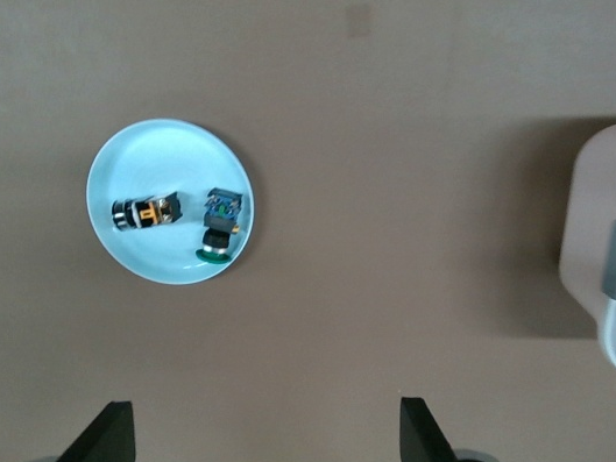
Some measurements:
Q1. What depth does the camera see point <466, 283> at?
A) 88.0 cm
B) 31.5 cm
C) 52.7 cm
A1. C)

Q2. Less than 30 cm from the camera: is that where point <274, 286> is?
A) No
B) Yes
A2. A)

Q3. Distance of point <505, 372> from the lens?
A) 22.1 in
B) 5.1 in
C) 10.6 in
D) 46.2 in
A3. A)

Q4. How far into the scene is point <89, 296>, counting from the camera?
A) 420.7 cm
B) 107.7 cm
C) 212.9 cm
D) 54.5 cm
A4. D)

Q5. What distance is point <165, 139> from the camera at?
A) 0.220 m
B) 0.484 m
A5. B)

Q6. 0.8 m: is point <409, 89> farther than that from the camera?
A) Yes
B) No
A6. B)

